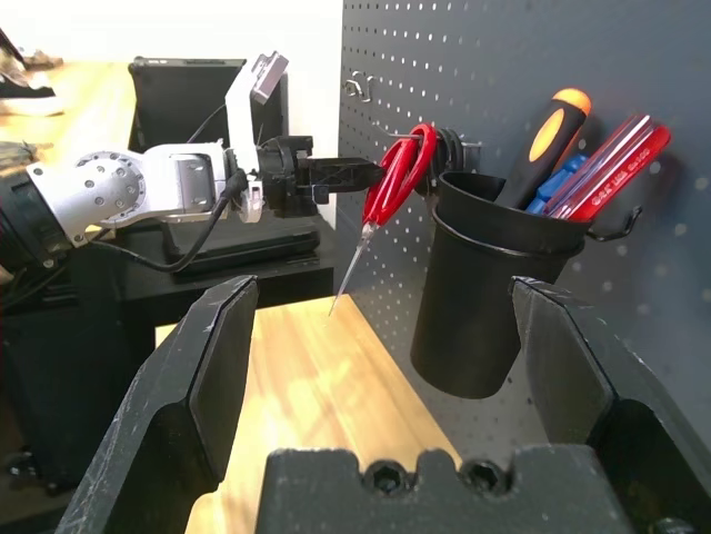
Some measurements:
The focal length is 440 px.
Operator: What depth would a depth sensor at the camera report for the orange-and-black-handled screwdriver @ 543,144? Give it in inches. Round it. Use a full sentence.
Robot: Seen from the camera, the orange-and-black-handled screwdriver @ 543,144 lies at a depth of 10 in.
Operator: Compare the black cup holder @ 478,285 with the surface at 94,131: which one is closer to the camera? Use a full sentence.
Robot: Of the surface at 94,131 and the black cup holder @ 478,285, the one nearer the lens is the black cup holder @ 478,285.
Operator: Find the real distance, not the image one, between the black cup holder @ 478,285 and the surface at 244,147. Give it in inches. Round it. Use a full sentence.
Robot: The black cup holder @ 478,285 and the surface at 244,147 sit about 8 in from each other.
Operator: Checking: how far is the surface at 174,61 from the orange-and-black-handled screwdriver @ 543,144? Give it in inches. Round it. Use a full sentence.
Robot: The surface at 174,61 and the orange-and-black-handled screwdriver @ 543,144 sit about 57 in from each other.
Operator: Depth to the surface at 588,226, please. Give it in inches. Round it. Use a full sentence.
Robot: The z-distance from the camera to the surface at 588,226 is 8 in.
